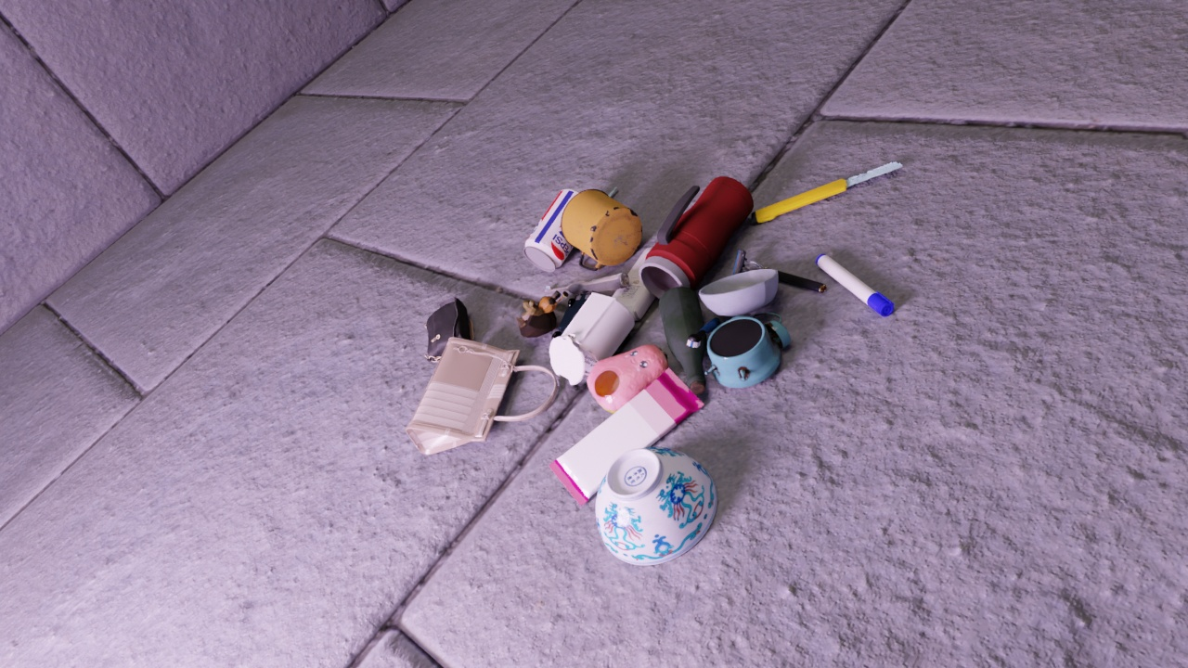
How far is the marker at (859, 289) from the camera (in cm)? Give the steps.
Edge pixels: (817, 257), (892, 313)
True span across the view ≈ 11.9 cm
Span in the image = √((892 − 817)² + (313 − 257)²) = 94 px
Focal length ≈ 850 px
Distance from the camera = focal length × true span ÷ span in the image = 850 × 11.9 ÷ 94 = 107.6 cm
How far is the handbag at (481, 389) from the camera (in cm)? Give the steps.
Edge pixels: (422, 396), (556, 396)
True span across the view ≈ 19.3 cm
Span in the image = 556 − 422 = 134 px
Distance from the camera = focal length × true span ÷ span in the image = 850 × 19.3 ÷ 134 = 122.4 cm
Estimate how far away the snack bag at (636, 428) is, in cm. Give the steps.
Edge pixels: (563, 486), (685, 384)
True span across the view ≈ 19.6 cm
Span in the image = √((685 − 563)² + (486 − 384)²) = 159 px
Distance from the camera = focal length × true span ÷ span in the image = 850 × 19.6 ÷ 159 = 104.8 cm
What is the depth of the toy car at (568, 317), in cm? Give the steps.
Edge pixels: (585, 291), (552, 337)
True span across the view ≈ 8.3 cm
Span in the image = √((585 − 552)² + (337 − 291)²) = 57 px
Distance from the camera = focal length × true span ÷ span in the image = 850 × 8.3 ÷ 57 = 123.8 cm
